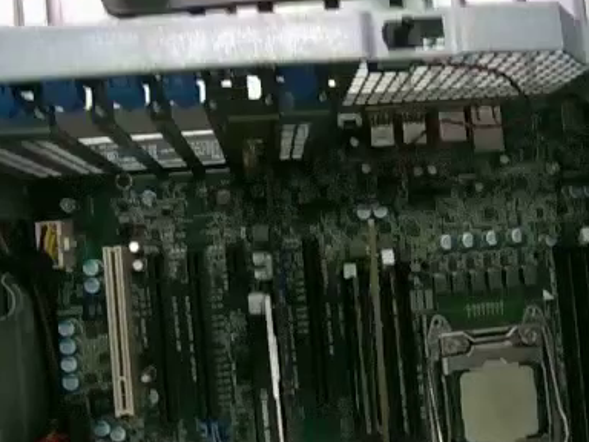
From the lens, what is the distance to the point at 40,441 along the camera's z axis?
283 mm

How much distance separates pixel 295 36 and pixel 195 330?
18.7 centimetres

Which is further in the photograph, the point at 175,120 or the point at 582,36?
the point at 175,120

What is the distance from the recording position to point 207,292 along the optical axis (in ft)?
1.08

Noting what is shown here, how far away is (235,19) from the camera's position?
7.41 inches

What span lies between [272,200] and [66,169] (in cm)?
10.3

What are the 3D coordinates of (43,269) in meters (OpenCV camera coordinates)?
(-0.114, 0.022, 0.289)

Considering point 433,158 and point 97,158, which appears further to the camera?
point 433,158

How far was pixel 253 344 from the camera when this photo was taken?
26.1cm

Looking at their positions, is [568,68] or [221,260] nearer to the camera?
[568,68]

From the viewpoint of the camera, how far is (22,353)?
0.30m

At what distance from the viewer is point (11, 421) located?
0.28 m

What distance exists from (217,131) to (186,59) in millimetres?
63

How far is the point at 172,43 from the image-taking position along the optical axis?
0.615 ft

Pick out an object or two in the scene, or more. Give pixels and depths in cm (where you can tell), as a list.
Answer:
- ram (375,361)
- processor socket (494,404): 32.2 cm

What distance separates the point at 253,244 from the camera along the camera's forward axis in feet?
1.09

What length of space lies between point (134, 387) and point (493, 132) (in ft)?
0.74

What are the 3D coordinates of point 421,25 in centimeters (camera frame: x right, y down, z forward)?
(4.0, -6.2, 19.1)
